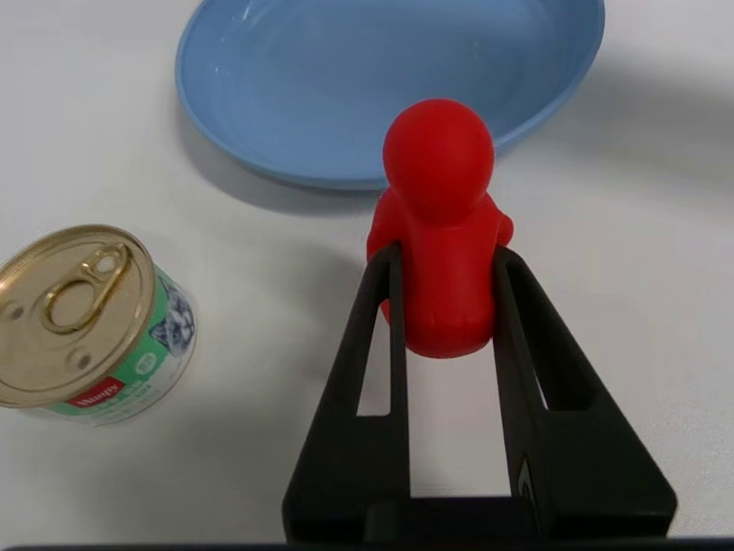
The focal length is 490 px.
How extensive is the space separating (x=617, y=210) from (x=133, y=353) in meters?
0.18

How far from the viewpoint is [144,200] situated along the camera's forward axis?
0.790ft

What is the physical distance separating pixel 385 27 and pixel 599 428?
0.823 ft

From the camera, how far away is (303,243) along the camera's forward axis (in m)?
0.21

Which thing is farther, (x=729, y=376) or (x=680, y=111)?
(x=680, y=111)

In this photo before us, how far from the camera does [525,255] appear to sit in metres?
0.18

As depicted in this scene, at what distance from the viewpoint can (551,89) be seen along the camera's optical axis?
203 mm

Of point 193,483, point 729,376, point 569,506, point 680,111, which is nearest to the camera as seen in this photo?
point 569,506

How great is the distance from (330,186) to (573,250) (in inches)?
3.76

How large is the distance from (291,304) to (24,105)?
222 millimetres

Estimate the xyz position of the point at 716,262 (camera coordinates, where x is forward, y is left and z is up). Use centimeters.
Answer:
(16.7, -12.6, 0.5)

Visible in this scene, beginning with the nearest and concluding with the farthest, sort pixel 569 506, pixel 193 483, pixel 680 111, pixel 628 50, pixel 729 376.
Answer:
pixel 569 506
pixel 729 376
pixel 193 483
pixel 680 111
pixel 628 50

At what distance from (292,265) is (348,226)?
1.10 inches

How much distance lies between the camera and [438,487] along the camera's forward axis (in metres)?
0.15

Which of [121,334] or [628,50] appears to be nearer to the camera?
[121,334]

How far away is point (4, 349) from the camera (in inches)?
6.67

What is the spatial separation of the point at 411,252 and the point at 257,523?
106mm

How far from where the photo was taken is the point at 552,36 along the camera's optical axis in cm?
22.3

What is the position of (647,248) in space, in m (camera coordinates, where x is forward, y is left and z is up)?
(0.175, -0.105, 0.010)

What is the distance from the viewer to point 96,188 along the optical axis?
0.25m

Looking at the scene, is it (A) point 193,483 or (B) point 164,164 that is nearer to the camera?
(A) point 193,483

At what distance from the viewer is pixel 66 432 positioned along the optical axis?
189 mm

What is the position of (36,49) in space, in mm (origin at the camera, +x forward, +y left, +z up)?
(325, 204, 140)
